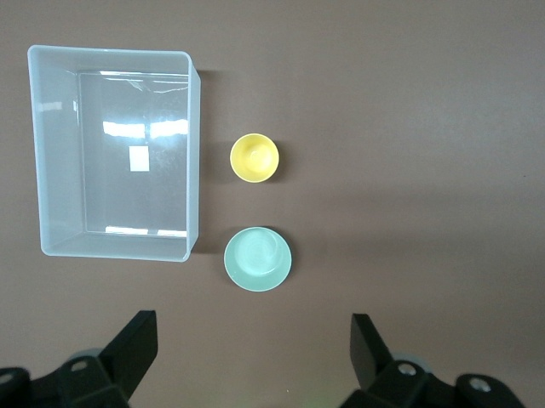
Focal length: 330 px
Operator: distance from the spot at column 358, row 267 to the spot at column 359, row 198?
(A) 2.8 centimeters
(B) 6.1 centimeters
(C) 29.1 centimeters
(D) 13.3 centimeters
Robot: (D) 13.3 centimeters
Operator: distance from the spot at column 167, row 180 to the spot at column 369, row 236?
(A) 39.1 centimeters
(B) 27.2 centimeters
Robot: (A) 39.1 centimeters
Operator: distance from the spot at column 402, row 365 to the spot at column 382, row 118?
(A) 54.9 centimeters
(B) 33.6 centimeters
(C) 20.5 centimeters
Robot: (A) 54.9 centimeters
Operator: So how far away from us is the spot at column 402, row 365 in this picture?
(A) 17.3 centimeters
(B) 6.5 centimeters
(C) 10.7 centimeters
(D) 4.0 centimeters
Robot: (C) 10.7 centimeters
